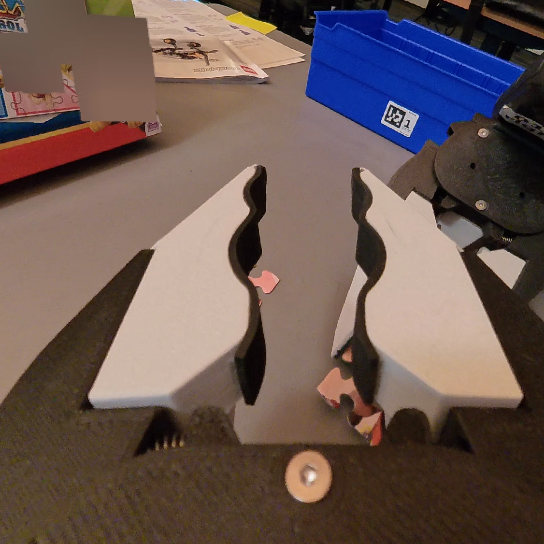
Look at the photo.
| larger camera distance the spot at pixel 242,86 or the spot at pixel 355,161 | The spot at pixel 242,86 |
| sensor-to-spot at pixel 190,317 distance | 8.2 centimetres |
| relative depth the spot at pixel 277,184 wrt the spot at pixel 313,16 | -175.3 centimetres |
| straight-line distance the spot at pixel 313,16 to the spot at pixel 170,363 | 255.9 centimetres |
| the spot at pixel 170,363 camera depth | 7.4 centimetres |
